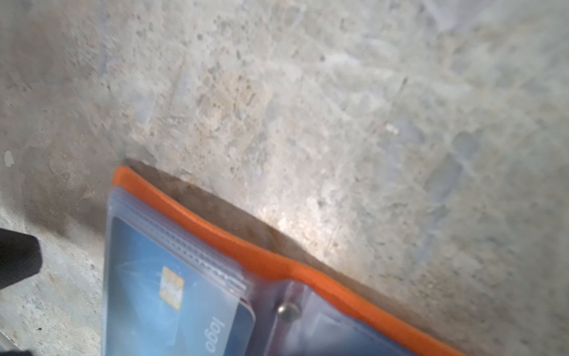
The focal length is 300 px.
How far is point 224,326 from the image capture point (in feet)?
0.300

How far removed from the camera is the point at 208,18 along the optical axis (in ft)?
0.269

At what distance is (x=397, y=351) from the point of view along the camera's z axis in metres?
0.073

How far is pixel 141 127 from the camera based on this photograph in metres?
0.098

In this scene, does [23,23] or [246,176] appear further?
[23,23]

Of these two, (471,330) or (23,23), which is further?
(23,23)

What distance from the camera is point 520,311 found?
0.064 metres

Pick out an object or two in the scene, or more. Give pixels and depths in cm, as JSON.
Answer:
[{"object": "blue VIP credit card", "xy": [160, 348], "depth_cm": 10.8}]

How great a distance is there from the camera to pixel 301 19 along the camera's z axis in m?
0.073

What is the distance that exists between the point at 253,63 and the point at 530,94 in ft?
0.190

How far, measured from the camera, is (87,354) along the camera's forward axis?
142mm

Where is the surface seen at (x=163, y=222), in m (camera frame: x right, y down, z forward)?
(-0.041, 0.014, 0.097)

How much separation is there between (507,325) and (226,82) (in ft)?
0.284

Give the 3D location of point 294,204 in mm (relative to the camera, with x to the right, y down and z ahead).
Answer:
(2, 7, 81)

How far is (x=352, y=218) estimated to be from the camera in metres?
0.075

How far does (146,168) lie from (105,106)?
2.4 centimetres

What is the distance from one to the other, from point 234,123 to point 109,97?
0.049 metres
